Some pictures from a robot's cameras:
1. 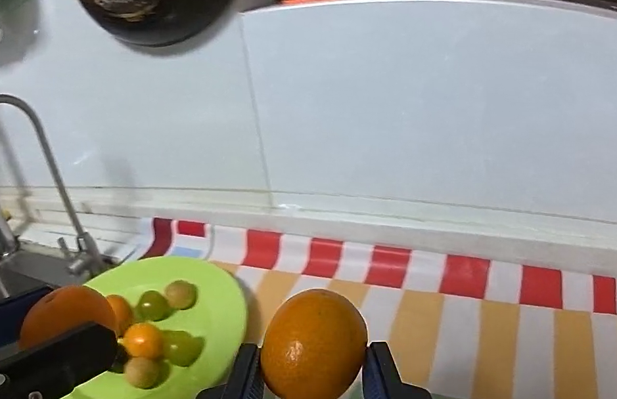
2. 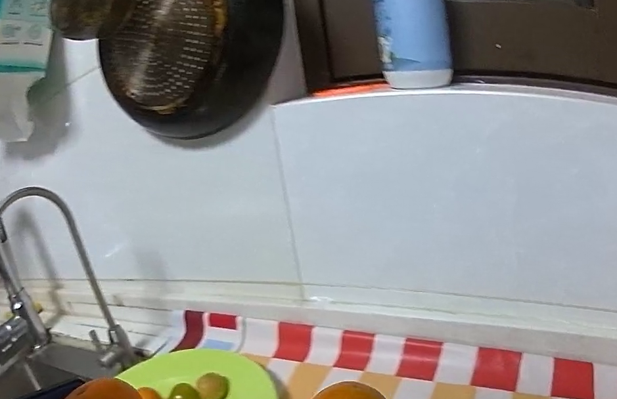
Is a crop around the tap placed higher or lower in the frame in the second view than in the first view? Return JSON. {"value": "lower"}
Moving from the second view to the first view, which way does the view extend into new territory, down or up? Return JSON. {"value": "down"}
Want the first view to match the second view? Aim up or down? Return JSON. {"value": "up"}
